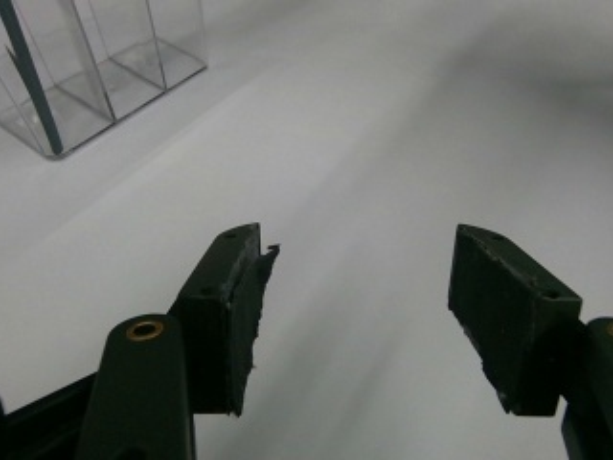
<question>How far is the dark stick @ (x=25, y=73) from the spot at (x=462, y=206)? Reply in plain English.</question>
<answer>Around 239 millimetres.</answer>
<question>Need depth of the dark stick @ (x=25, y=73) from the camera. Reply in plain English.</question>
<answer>Close to 201 millimetres.</answer>
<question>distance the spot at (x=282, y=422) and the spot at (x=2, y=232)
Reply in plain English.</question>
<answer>It comes to 166 millimetres.</answer>
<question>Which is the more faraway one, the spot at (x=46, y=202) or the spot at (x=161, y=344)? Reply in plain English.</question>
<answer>It's the spot at (x=46, y=202).</answer>
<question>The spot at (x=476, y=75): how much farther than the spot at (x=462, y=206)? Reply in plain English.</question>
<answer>Close to 82 millimetres.</answer>
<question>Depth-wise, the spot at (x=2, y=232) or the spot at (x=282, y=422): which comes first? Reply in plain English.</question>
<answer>The nearer one is the spot at (x=282, y=422).</answer>
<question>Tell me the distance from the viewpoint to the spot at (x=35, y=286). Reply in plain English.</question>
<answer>The depth is 195 millimetres.</answer>
